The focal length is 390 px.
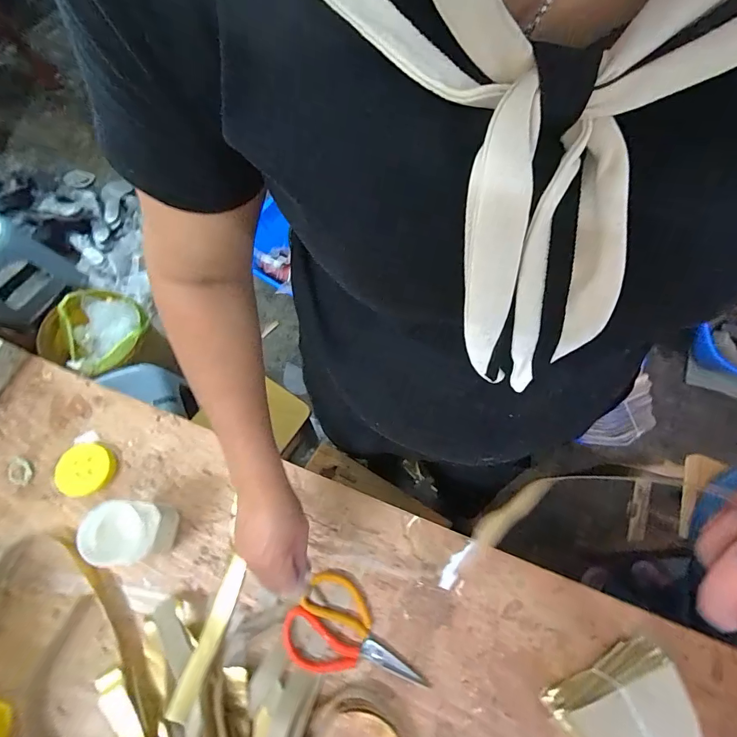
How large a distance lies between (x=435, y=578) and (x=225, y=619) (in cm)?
28.2

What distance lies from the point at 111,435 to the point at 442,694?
0.58m

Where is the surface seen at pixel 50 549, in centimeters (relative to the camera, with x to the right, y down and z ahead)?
(-42.5, 24.2, 54.6)

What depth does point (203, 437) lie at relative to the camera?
603mm

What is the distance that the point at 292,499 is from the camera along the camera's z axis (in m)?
0.42

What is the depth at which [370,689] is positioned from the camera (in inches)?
19.55

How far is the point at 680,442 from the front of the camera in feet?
4.27

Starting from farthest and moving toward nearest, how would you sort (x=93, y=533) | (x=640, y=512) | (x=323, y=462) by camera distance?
(x=640, y=512)
(x=323, y=462)
(x=93, y=533)

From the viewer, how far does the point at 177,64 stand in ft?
0.51

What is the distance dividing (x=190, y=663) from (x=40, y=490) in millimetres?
321

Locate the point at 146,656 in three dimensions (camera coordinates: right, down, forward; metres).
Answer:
(-0.271, 0.353, 0.498)

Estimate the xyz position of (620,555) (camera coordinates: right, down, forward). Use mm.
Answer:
(769, 563, 1170)

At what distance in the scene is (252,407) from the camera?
397 millimetres

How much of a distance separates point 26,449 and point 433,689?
0.66 metres

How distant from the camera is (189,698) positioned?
1.549ft

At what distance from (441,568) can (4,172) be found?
2.11 metres

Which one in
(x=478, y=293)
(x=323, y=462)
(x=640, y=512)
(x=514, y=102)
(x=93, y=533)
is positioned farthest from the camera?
(x=640, y=512)

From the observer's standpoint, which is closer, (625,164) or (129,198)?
(625,164)

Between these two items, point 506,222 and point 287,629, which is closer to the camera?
point 506,222

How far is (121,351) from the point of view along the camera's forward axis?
1.12 meters

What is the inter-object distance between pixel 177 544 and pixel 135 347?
756 mm

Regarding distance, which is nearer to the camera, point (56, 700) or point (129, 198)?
point (56, 700)

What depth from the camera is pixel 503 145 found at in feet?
0.41
